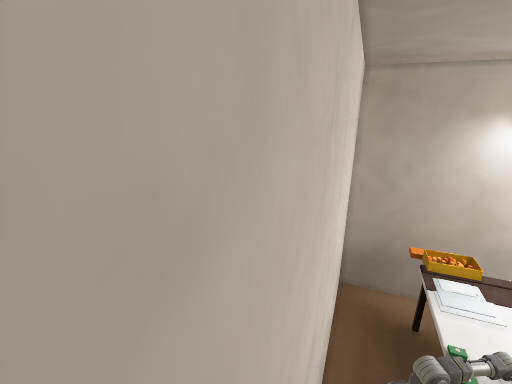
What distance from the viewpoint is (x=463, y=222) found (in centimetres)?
274.4

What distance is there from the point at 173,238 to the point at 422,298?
311.9 cm

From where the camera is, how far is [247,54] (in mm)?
186

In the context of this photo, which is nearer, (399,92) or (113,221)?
(113,221)

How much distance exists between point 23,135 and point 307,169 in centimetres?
40.9

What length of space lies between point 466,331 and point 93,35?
8.238ft

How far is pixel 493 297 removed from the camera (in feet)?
7.01

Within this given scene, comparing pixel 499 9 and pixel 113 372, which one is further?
pixel 499 9

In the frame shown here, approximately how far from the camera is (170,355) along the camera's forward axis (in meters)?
0.14

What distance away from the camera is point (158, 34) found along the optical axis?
4.27 inches

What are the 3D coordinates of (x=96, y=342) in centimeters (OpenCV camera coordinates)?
(-5.9, 5.6, 9.9)

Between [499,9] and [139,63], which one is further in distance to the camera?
[499,9]

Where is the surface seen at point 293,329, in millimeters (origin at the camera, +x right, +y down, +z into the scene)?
(73, 266, 518)

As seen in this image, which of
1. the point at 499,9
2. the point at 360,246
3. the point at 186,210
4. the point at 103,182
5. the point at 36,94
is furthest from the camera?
the point at 360,246

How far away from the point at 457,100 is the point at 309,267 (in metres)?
2.73

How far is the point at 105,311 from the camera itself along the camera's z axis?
0.10 meters

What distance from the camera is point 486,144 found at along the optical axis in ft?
8.16

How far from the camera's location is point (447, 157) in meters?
2.63

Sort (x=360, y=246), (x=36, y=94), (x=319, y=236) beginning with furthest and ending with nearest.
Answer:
(x=360, y=246)
(x=319, y=236)
(x=36, y=94)

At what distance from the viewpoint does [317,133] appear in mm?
501

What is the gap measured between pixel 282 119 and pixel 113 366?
244 mm

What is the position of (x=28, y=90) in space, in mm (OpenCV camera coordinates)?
(-59, -26, 70)

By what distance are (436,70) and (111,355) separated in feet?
10.33
